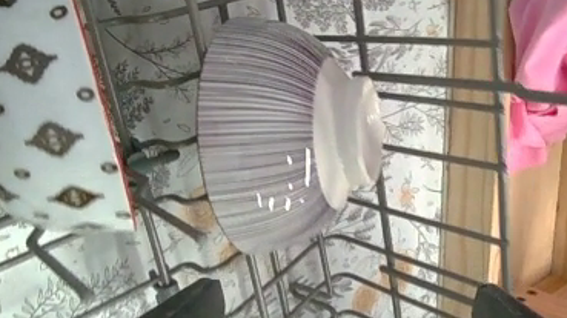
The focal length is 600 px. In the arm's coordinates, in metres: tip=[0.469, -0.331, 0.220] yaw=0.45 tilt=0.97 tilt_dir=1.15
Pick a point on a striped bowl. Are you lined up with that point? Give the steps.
Striped bowl: at (291, 129)
Spot straight below the gripper: (21, 133)
Offset right in the picture ≈ 0.064 m
Offset up in the picture ≈ 0.009 m
Picture right, in the arm's axes = (cos(yaw), sin(yaw)) = (cos(0.45), sin(0.45)) = (0.900, 0.435)
Picture up, in the arm's axes = (-sin(yaw), cos(yaw)) = (-0.435, 0.900)
Move = offset right × picture right + offset up × picture up = 0.064 × (0.900, 0.435) + 0.009 × (-0.435, 0.900) = (0.054, 0.036) m
Target = tip + move = (0.469, -0.331) + (0.054, 0.036) = (0.523, -0.295) m
Length of the move = √(0.054² + 0.036²) = 0.065 m
Lined up (within 0.02 m)? 0.065 ≥ 0.02, so no
